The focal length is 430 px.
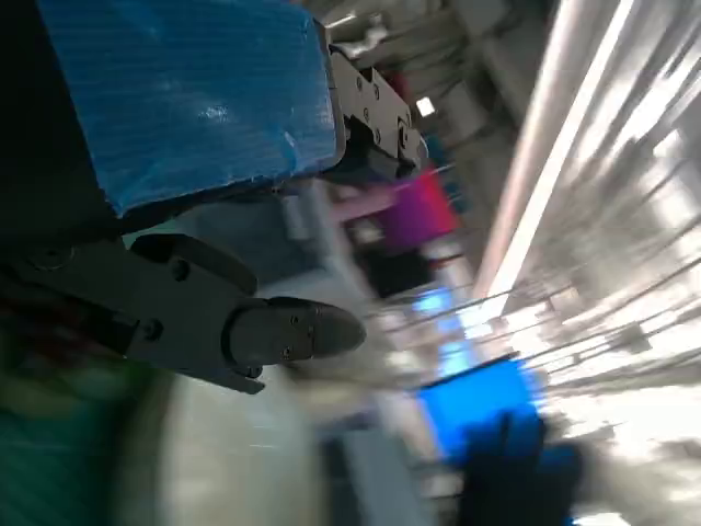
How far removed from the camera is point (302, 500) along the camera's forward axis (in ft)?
1.391

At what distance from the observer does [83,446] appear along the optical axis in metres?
0.246

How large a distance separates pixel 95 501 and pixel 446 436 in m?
1.219

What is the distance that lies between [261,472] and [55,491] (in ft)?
0.753

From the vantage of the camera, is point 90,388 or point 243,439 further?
point 243,439

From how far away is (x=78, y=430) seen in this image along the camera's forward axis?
0.806ft

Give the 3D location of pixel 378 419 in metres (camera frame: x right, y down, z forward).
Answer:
(0.086, 0.450, 1.259)

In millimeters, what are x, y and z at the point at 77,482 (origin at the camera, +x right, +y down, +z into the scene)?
(-150, 119, 234)

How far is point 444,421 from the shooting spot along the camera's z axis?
132.0 cm

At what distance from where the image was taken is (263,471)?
16.64 inches

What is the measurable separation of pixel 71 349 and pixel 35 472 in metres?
0.071

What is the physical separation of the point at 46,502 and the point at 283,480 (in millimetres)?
251

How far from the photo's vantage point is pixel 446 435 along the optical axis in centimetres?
131.1

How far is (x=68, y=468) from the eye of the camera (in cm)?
23.1

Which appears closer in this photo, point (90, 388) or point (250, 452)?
point (90, 388)

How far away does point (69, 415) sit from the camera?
9.53 inches

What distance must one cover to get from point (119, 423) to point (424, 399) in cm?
116.6

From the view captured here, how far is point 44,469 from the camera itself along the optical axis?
21.6 centimetres

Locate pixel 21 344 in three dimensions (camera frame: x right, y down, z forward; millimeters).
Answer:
(-172, 41, 223)

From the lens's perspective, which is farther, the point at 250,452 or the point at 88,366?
the point at 250,452

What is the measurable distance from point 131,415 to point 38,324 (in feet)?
0.293
